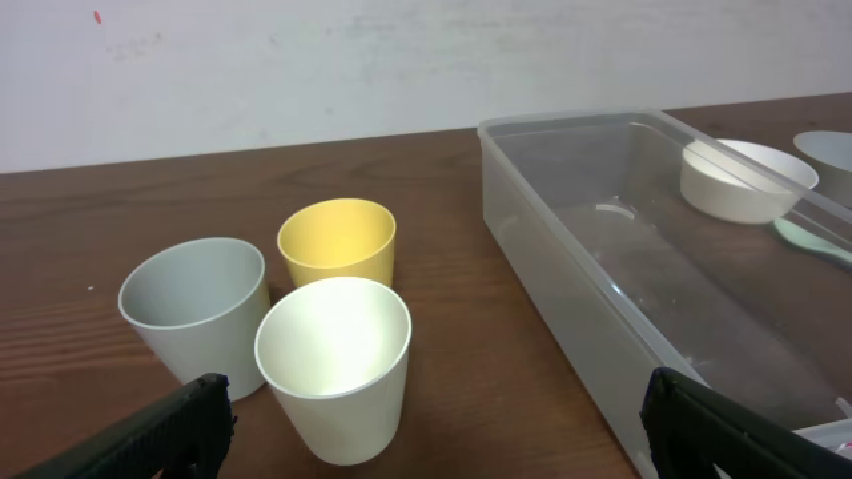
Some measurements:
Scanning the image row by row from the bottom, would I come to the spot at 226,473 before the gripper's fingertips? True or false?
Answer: True.
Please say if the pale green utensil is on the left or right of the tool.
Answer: Right.
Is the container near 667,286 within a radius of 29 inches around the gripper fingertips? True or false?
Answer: True.
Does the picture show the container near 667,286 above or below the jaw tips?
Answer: Above.
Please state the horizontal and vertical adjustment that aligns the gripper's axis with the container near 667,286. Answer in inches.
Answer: 7.8 inches right, 4.7 inches down.
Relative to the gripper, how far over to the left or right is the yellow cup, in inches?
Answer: 2.6 inches left.
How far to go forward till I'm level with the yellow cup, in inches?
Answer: Approx. 8.5 inches.
